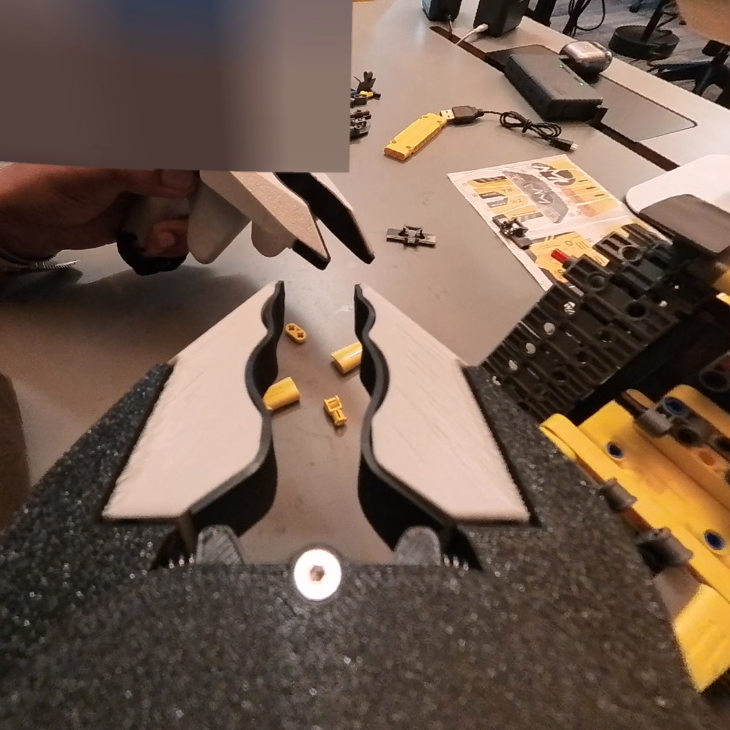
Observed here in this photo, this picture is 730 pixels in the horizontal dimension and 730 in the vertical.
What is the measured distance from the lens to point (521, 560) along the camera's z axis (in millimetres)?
64

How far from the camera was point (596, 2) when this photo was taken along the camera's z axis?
2.988 m

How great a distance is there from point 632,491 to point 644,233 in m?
0.091

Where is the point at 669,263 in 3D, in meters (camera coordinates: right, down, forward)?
(0.106, -0.038, 0.147)

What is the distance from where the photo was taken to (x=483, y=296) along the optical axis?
28.0cm

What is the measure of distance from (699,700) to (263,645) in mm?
51

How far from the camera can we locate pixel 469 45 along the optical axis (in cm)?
53.2

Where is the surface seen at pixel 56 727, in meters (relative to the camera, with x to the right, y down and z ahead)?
(-0.032, 0.036, 0.041)

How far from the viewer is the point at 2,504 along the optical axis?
169mm

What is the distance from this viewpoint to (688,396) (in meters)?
0.141

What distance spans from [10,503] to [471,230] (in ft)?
1.098

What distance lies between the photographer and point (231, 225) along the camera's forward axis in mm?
166

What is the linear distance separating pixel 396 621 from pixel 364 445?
3.0 centimetres

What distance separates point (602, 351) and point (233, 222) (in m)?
0.159

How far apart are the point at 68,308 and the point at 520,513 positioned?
0.941 ft

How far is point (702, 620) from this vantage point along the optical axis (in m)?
0.124

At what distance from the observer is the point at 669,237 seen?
1.104 ft

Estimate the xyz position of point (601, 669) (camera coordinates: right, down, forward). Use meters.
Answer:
(0.026, 0.033, 0.051)
